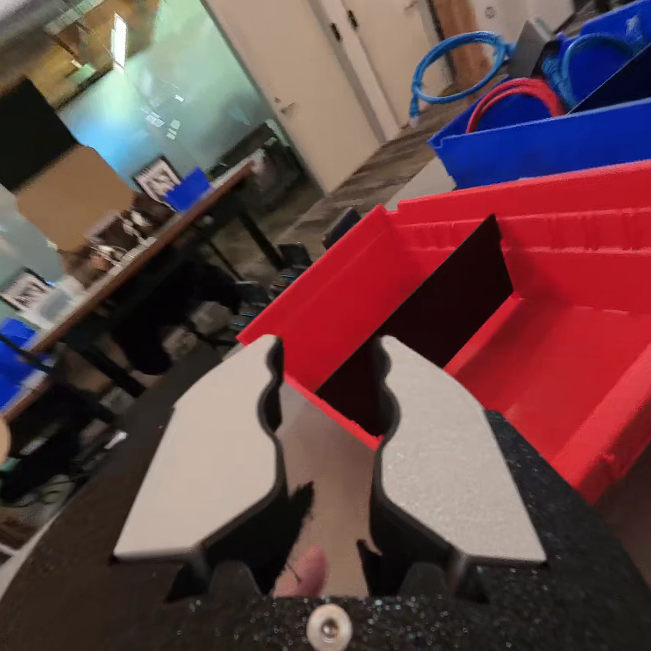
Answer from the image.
point (x=401, y=363) depth value: 0.11 metres.
point (x=82, y=227) depth value: 1.45 metres.
point (x=56, y=445) depth value: 1.83 metres.
point (x=81, y=477) depth value: 1.88 metres.
point (x=276, y=13) depth value: 3.85 metres.
point (x=335, y=281) depth value: 0.41 metres.
Distance (point (x=361, y=213), point (x=276, y=13)): 2.16 metres.
